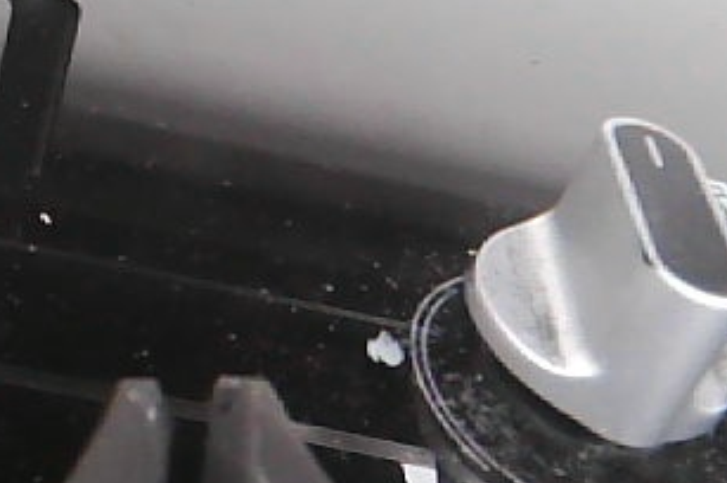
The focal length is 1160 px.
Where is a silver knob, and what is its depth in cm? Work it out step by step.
Position in the image: (612, 299)
Edge pixels: (540, 393), (719, 214)
Apparent size = √((719 − 540)² + (393 − 214)²) = 253 px
True size ≈ 3.7 cm
Distance = focal length × true size ÷ apparent size = 1160 × 3.7 ÷ 253 = 17.0 cm
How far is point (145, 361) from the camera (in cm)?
17.3
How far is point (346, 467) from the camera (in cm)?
16.6
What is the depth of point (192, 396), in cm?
17.0
